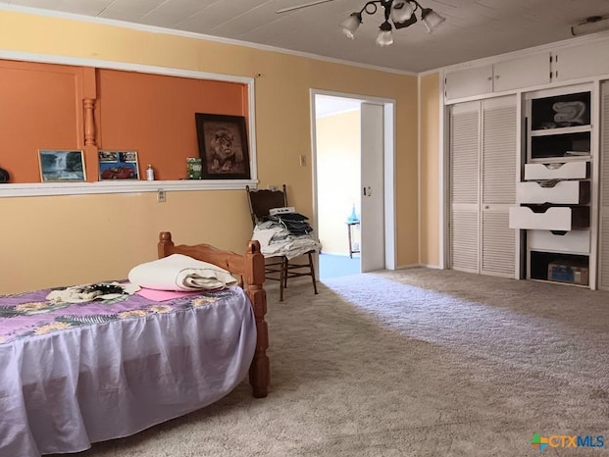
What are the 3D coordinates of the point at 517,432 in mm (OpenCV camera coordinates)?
(858, 825, 2091)

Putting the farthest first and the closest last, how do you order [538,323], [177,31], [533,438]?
[177,31] > [538,323] > [533,438]

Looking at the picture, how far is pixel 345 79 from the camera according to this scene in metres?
5.45

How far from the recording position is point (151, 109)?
14.1 feet

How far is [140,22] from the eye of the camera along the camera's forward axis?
13.3 ft

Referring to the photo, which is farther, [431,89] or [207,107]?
[431,89]

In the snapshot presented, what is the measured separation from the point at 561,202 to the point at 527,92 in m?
1.19

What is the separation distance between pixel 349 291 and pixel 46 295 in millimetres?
2883

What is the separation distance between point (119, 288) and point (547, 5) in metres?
3.59

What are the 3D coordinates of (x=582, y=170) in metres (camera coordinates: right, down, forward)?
(2.49, -0.52, 4.65)

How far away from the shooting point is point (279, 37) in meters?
4.57

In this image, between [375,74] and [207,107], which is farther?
[375,74]

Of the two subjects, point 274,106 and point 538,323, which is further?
point 274,106

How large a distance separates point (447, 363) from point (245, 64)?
10.5 ft

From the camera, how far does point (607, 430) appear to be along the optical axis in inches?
82.4

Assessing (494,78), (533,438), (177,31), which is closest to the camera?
(533,438)

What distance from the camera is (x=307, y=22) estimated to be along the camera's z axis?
13.6ft

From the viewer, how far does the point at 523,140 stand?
5.19 m

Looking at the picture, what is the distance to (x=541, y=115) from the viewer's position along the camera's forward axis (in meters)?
5.25

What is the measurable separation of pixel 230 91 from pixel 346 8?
1.39 metres

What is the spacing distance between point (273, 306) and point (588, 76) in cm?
347

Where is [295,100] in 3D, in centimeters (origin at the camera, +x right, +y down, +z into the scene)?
(-9, -126, 510)

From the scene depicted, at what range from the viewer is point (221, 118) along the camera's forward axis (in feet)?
15.2
